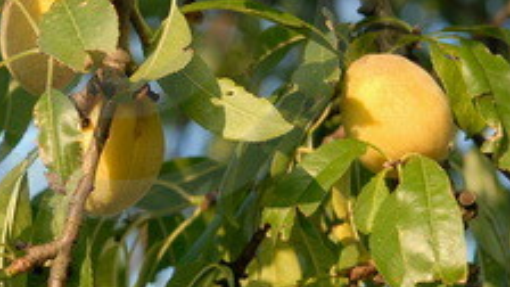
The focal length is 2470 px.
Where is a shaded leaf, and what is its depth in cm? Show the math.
Location: (224, 105)
Opposite edges: (162, 78), (283, 133)
Apparent size = √((283 − 162)² + (133 − 78)²) = 133 px
True size ≈ 4.0 cm
Distance = focal length × true size / apparent size = 2470 × 4.0 / 133 = 74.3 cm
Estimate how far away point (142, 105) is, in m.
0.754
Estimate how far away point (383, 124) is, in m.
0.777
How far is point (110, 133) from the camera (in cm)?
75.1
